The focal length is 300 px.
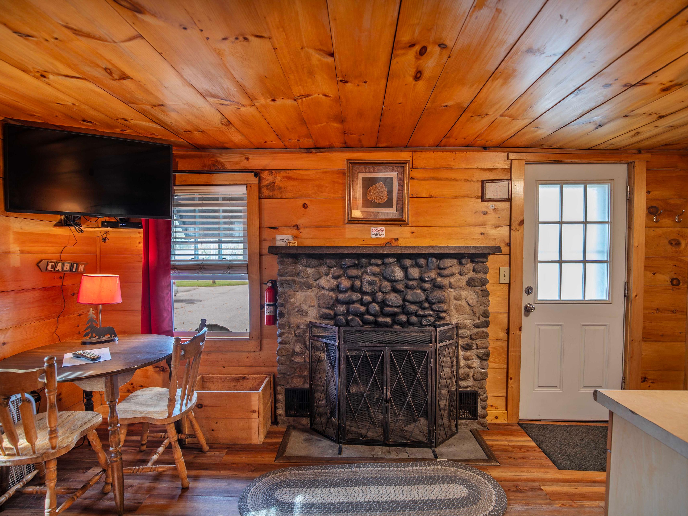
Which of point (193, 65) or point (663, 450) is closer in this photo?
point (663, 450)

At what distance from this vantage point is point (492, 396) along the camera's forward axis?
2467mm

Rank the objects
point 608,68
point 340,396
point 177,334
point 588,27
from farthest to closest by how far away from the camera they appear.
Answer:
point 177,334
point 340,396
point 608,68
point 588,27

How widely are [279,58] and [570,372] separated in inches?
119

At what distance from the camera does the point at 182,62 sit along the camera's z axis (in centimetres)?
136

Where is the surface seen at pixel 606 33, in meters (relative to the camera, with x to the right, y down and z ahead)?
(1.02, -0.88, 1.17)

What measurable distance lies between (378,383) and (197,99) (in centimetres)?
216

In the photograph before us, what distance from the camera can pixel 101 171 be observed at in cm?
210

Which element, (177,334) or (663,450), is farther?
(177,334)

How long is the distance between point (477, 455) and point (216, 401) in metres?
1.85

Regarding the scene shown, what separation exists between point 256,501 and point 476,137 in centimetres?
274

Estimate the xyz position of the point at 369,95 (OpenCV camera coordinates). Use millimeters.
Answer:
(138, -877, 1614)

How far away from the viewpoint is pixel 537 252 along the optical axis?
245 centimetres

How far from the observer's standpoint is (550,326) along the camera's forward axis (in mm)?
2457

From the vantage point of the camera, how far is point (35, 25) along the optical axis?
1.16 metres

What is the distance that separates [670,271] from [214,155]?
3.85 metres

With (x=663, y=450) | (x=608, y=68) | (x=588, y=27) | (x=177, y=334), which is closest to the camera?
(x=663, y=450)

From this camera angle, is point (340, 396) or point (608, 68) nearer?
point (608, 68)

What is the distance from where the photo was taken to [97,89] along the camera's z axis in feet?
5.24

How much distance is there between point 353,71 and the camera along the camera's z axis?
1.41 meters

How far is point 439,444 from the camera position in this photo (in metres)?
2.14

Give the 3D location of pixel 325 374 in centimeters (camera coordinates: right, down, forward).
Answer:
(-15, 90, 230)

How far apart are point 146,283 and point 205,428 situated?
120cm
